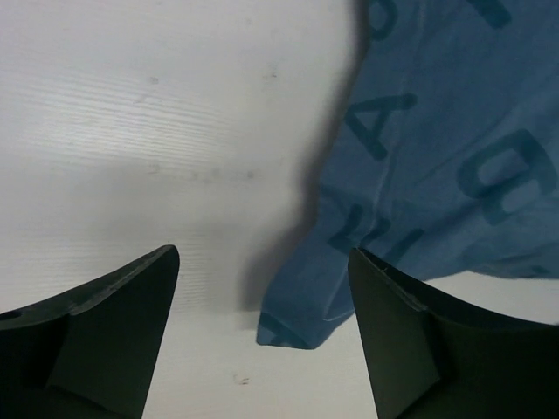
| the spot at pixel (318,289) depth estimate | 26 centimetres |
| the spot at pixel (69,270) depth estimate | 25 centimetres |
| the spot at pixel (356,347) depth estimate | 36 centimetres |
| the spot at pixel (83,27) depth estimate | 23 centimetres |
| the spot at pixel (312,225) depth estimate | 32 centimetres |
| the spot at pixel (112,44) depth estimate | 24 centimetres |
